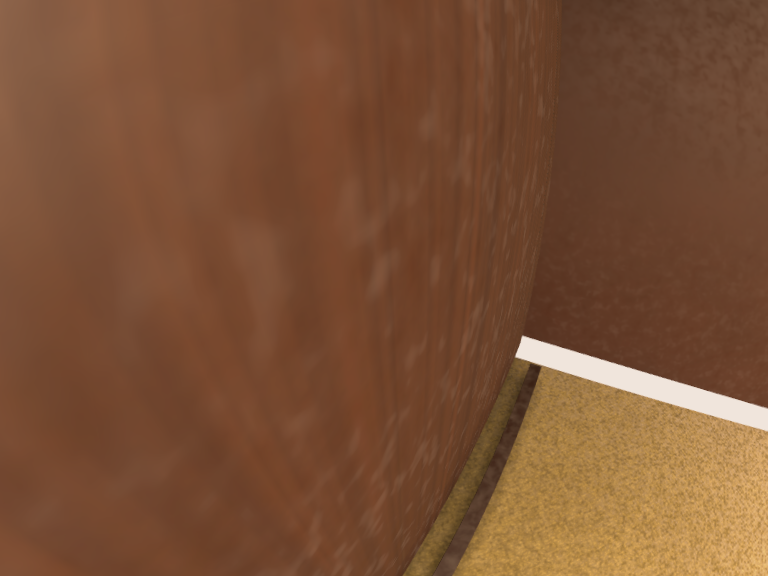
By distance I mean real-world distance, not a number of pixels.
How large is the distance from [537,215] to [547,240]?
38.3 cm

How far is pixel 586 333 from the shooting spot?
151.3 cm

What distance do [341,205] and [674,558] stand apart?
1443mm

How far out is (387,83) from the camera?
225 millimetres

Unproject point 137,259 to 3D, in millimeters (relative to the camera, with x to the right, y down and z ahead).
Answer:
(-90, -10, 118)

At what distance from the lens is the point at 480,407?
40.83 inches

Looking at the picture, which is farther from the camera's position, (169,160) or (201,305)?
(201,305)

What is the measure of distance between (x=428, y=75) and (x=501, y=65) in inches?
9.43

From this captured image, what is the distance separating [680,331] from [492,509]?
1056mm

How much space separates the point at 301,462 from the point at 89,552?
16.6cm

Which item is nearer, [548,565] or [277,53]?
[277,53]

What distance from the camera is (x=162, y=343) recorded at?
0.446 ft

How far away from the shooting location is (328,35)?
16.7cm

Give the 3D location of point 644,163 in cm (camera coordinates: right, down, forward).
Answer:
(89.6, -42.8, 104.6)

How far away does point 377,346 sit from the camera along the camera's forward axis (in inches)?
12.44

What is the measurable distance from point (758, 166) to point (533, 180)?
2.997 feet

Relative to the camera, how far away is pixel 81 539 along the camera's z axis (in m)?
0.103

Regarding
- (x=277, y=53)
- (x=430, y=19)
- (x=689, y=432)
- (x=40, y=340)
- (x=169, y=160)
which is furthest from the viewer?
(x=689, y=432)

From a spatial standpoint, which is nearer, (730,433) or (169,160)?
(169,160)

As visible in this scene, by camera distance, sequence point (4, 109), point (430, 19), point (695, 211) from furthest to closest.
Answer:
point (695, 211) > point (430, 19) > point (4, 109)

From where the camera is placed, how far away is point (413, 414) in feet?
1.520

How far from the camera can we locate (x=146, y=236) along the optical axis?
11.9cm

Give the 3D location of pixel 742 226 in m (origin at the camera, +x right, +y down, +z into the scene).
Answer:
(1.282, -0.220, 0.916)
